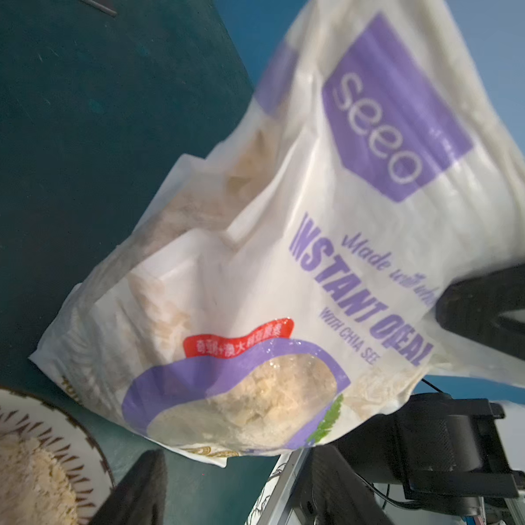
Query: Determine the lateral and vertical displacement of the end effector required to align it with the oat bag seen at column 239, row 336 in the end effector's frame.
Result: left by 0.1 centimetres, up by 3.1 centimetres
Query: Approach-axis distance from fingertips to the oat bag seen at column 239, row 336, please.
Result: around 1.5 centimetres
